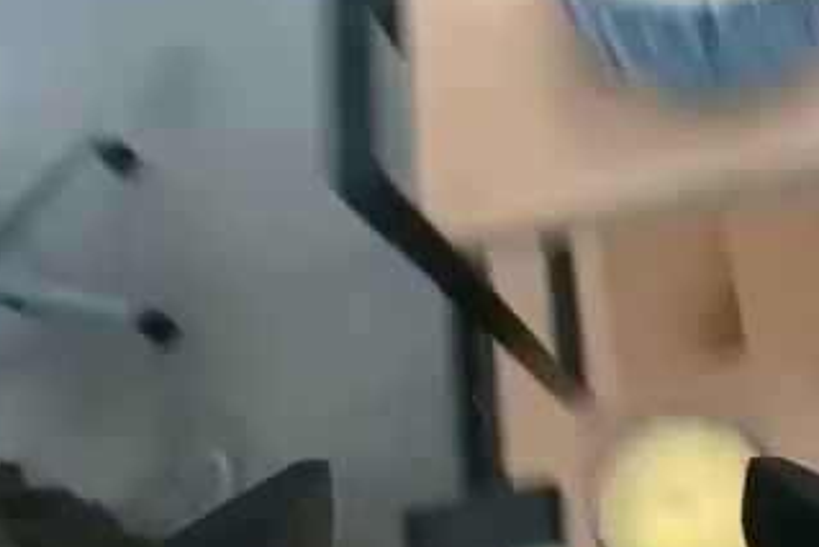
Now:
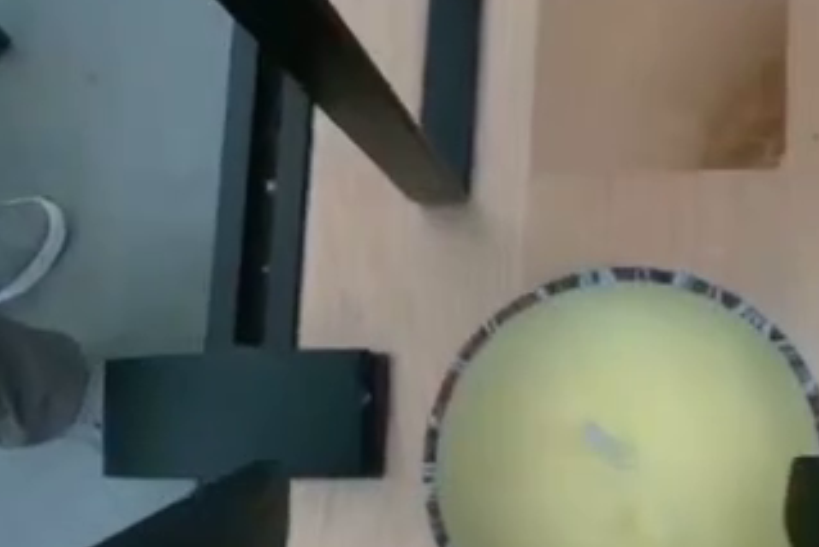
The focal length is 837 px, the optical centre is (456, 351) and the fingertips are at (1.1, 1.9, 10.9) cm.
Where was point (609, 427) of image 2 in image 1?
[677, 495]
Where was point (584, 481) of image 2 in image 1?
[672, 519]
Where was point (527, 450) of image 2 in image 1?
[639, 512]
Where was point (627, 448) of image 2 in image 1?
[687, 503]
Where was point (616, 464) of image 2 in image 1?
[686, 509]
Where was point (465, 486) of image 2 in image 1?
[615, 532]
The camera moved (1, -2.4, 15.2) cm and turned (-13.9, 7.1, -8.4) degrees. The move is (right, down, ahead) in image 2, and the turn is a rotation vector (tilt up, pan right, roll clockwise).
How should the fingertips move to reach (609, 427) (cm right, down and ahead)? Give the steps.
Match in image 1: (677, 495)
Lens distortion: small
Without the rotation = (677, 495) rotated by (13.9, -7.1, 8.4) degrees = (559, 312)
Disparity in y = 312 − 427 = -115 px
Pixels from centre = 312 − 351 = -39 px
Depth = (focal length × move down − pixels from centre × move ahead) / disparity = (837 × (-2.4) − (-39) × 15.2) / (-115) = (-2008.8 − (-592.8)) / (-115) = -1416 / (-115) = 12.3 cm
Right of the camera = (x − centre x) × depth / focal length = (609 − 456) × 12.3 / 837 = 2.2 cm
Down from the camera = (y − centre y) × depth / focal length = (427 − 351) × 12.3 / 837 = 1.1 cm
Offset = (right, down, depth) − fingertips = (2.2, 1.1, 12.3) − (1.1, 1.9, 10.9) = (1.1, -0.8, 1.4) cm
Is that point where the fingertips would close? no
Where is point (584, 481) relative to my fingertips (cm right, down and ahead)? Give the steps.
Match in image 1: (672, 519)
Lens distortion: small
Without the rotation = (672, 519) rotated by (13.9, -7.1, 8.4) degrees = (550, 334)
Disparity in y = 334 − 481 = -147 px
Pixels from centre = 334 − 351 = -17 px
Depth = (focal length × move down − pixels from centre × move ahead) / disparity = (837 × (-2.4) − (-17) × 15.2) / (-147) = (-2008.8 − (-258.4)) / (-147) = -1750.4 / (-147) = 11.9 cm
Right of the camera = (x − centre x) × depth / focal length = (584 − 456) × 11.9 / 837 = 1.8 cm
Down from the camera = (y − centre y) × depth / focal length = (481 − 351) × 11.9 / 837 = 1.8 cm
Offset = (right, down, depth) − fingertips = (1.8, 1.8, 11.9) − (1.1, 1.9, 10.9) = (0.7, -0.1, 1.0) cm
Is that point where the fingertips would close? maybe
